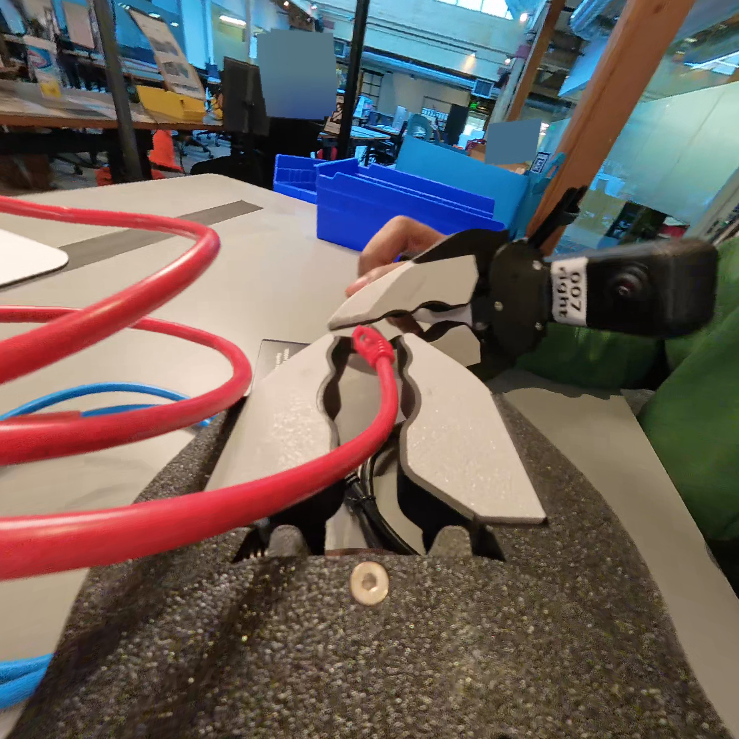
When the green sleeve seen at column 694, row 395 and the grey table seen at column 258, row 270 are compared by distance to the camera, the closer is the green sleeve.
Seen from the camera, the spot at column 697, row 287 lies at a depth of 0.13m.
The z-distance from the camera to the spot at column 630, row 186 is 3.63m.
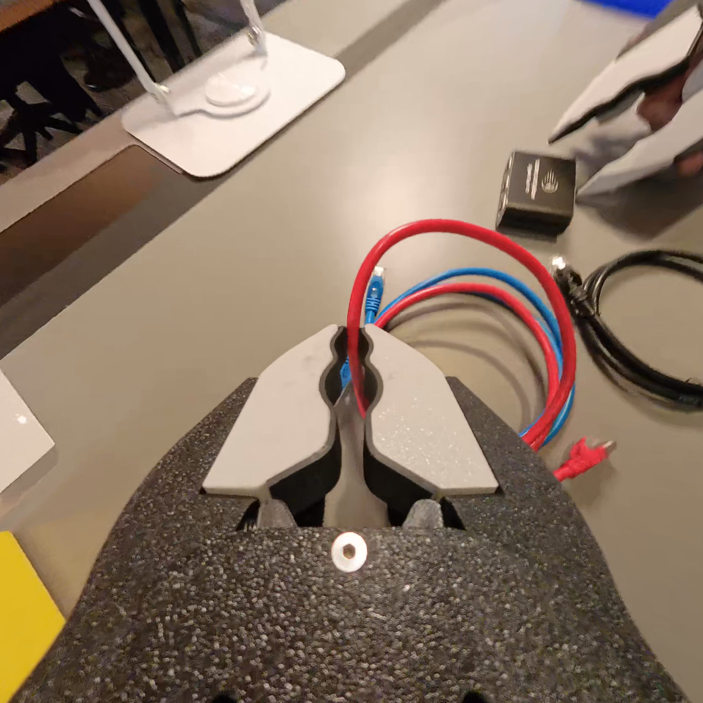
When the spot at column 223, row 145 and the red plug seen at column 584, row 456 are compared by distance to the camera, the closer is the red plug seen at column 584, row 456.
Seen from the camera, the spot at column 135, row 507 lies at a depth of 0.06m.
The z-distance from the camera to the yellow sheet seen at column 22, row 616 is 0.15m.
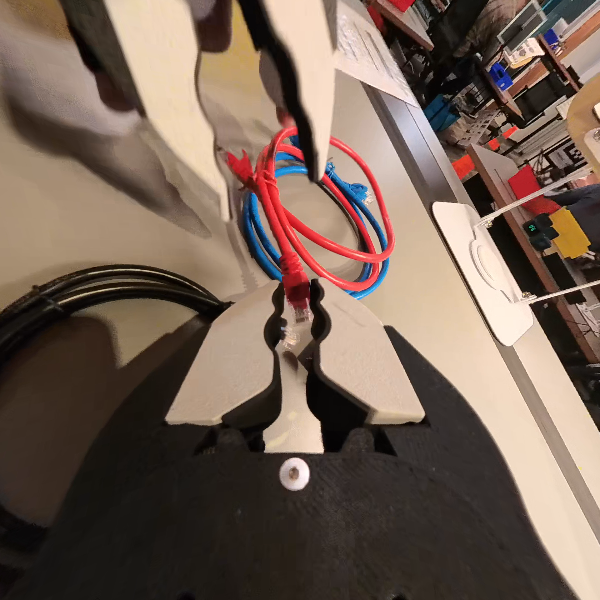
When the paper sheet seen at column 367, row 52 and the spot at column 271, row 87 are compared by distance to the camera, the closer is the spot at column 271, row 87.
Seen from the camera, the spot at column 119, row 39 lies at a depth of 0.09m.
The z-distance from the camera to the spot at column 295, row 445 is 0.15m.
